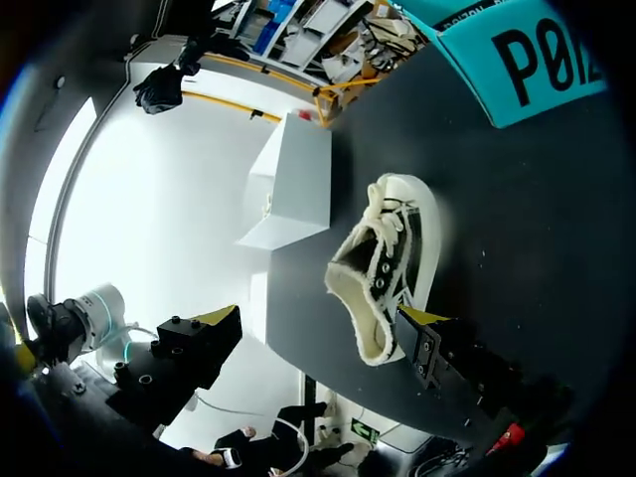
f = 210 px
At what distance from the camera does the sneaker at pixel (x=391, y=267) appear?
21.6 cm
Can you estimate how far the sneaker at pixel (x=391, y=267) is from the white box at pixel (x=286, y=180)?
30.6 cm
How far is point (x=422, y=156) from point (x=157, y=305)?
167.1 cm
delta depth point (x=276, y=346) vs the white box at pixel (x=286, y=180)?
18.6 cm
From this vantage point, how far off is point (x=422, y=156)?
27.9 cm
